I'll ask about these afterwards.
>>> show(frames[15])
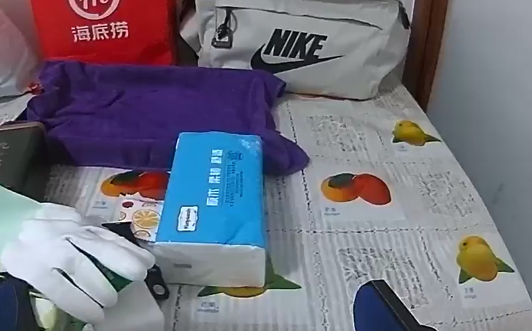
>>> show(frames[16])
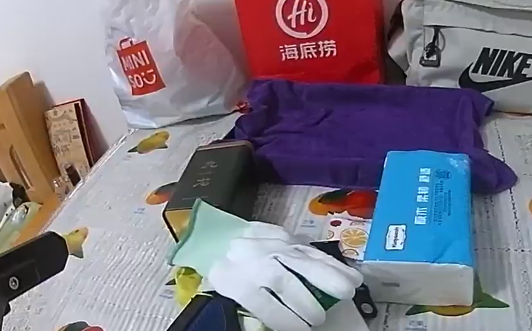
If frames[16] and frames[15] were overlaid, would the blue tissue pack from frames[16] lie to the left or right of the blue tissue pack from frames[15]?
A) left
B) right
B
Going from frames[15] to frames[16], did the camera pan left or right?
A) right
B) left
B
